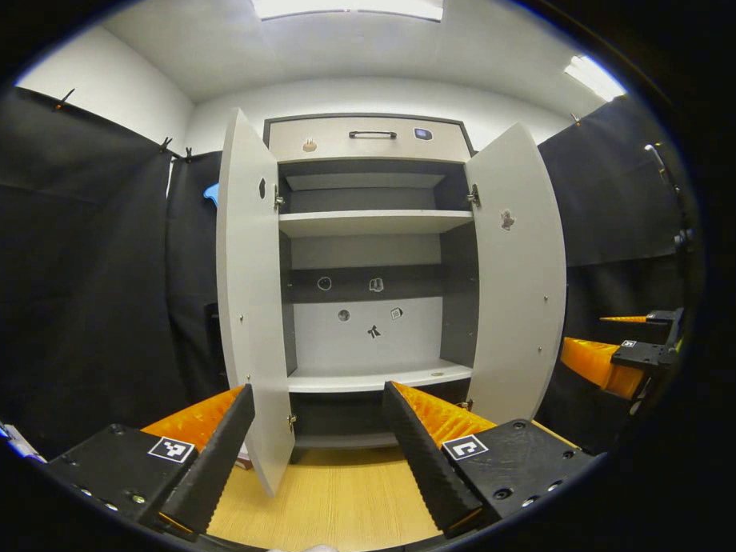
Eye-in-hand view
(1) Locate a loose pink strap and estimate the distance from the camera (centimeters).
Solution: Not in the image.
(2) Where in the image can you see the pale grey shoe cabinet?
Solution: [366, 138]
